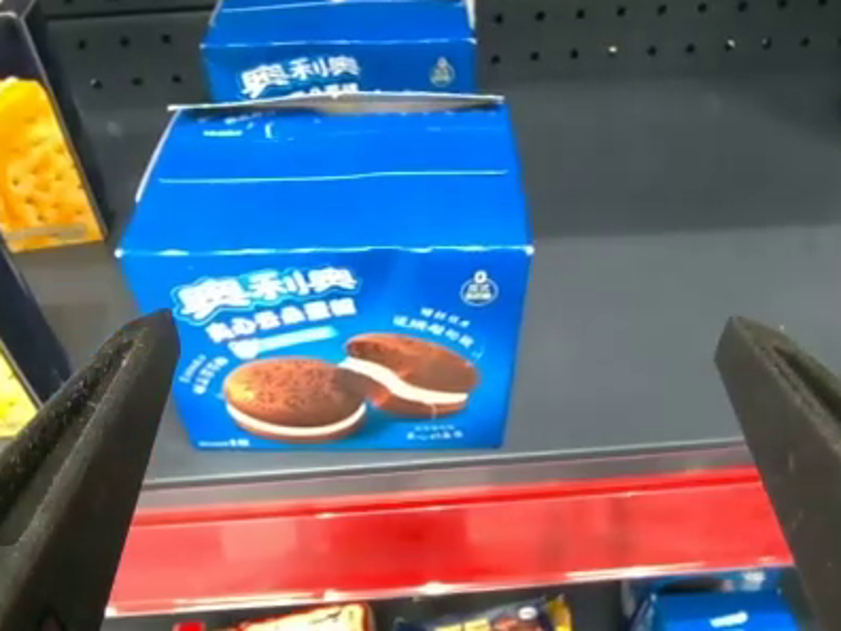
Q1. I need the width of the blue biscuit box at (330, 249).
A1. around 10.7cm

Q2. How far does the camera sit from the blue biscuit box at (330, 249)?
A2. around 17.9cm

